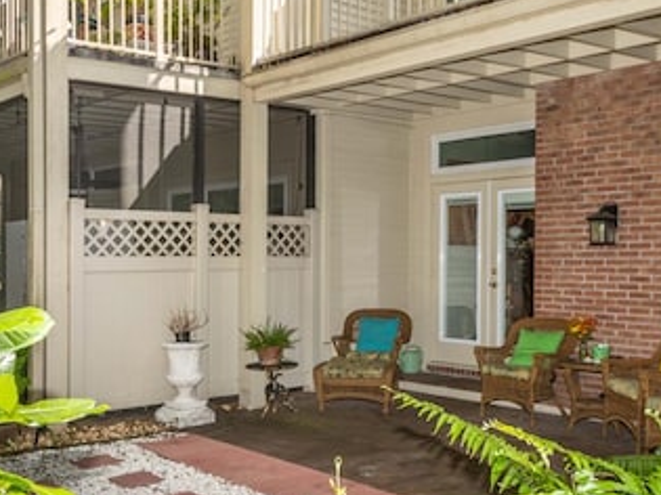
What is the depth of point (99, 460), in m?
5.625
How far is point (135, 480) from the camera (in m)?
5.176
